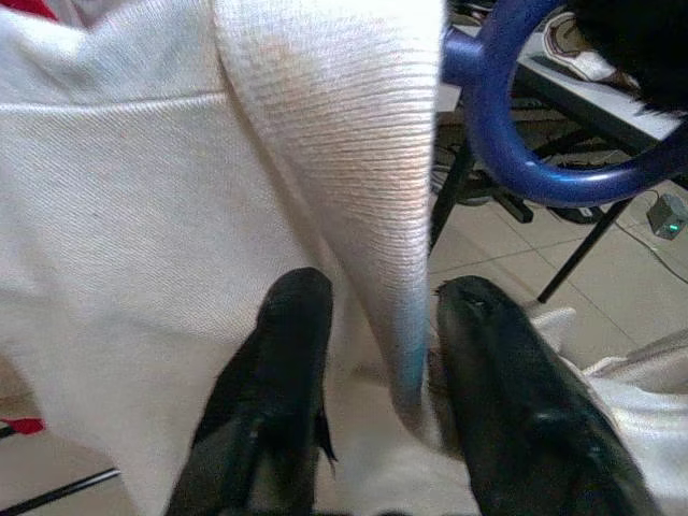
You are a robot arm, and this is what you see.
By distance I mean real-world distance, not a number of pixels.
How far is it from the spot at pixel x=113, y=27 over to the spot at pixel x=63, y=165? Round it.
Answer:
0.04 m
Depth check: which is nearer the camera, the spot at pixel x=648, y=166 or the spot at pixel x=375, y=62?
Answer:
the spot at pixel x=375, y=62
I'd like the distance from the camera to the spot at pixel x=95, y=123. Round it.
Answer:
0.09 m
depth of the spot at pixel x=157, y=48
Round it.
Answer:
0.08 m
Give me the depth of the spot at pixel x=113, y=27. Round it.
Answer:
0.08 m
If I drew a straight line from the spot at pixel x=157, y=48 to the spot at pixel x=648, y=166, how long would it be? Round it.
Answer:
0.10 m
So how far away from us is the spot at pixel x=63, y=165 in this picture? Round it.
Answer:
0.10 m
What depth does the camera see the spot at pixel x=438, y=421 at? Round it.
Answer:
0.09 m
